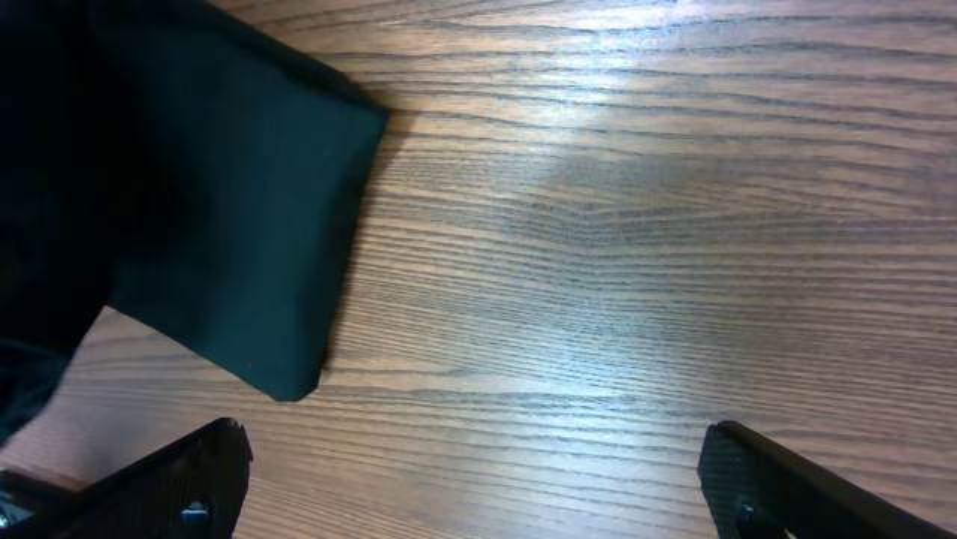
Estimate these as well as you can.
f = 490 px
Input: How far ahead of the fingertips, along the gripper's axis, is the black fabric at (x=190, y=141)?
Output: About 6.9 inches along the axis.
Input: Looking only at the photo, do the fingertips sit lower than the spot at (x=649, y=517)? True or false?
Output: False.
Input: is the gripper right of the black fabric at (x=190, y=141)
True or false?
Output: true
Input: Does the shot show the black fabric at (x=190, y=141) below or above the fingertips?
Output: In the shot, the black fabric at (x=190, y=141) is above the fingertips.
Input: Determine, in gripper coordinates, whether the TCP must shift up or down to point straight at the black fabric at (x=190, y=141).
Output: Shift up.
